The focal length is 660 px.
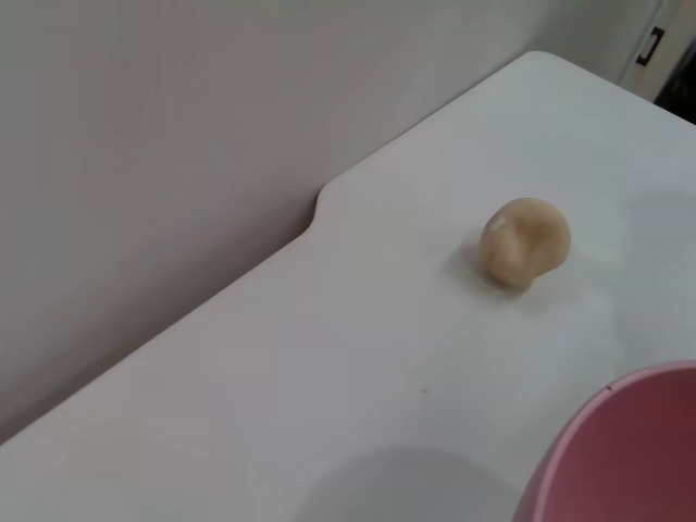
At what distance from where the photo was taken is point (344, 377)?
15.28 inches

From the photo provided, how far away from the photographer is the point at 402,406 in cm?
38.1

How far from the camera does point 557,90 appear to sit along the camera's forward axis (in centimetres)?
67.8

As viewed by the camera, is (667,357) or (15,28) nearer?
(15,28)

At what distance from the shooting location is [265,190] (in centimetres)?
44.5

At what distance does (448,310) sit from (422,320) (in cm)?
2.2

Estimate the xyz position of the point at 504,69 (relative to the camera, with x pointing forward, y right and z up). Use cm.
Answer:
(69.2, 16.9, 20.2)

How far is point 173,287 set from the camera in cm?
41.8

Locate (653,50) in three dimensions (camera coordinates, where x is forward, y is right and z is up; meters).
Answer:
(2.067, 0.965, 0.660)

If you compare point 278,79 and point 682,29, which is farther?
point 682,29

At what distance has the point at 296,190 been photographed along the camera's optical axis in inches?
18.84

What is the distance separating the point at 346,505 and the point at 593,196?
13.86 inches

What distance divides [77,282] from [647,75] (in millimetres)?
2173

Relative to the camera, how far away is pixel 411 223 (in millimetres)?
496

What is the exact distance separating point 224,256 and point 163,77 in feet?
0.516

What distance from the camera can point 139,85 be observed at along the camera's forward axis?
0.997 feet

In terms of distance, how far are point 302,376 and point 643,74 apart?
209.7 cm

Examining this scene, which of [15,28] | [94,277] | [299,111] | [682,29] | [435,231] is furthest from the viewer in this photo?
[682,29]

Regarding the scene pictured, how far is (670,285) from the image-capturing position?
493 mm

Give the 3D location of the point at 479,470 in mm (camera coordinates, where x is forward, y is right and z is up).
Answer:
(361, 75, -112)

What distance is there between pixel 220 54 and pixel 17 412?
220 mm

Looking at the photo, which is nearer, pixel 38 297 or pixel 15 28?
pixel 15 28

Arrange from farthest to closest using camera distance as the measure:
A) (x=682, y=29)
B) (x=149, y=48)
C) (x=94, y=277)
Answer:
(x=682, y=29) → (x=94, y=277) → (x=149, y=48)
